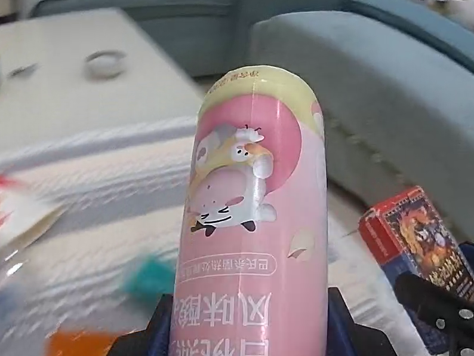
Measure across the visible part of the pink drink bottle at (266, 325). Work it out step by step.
True size ≈ 4.1 cm
Edges: (173, 319), (326, 330)
Size in the image = sqrt((326 - 173)^2 + (330 - 319)^2) = 153 px
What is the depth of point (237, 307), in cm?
8.8
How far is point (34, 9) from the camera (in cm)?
80.3
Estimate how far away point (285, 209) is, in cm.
10.2
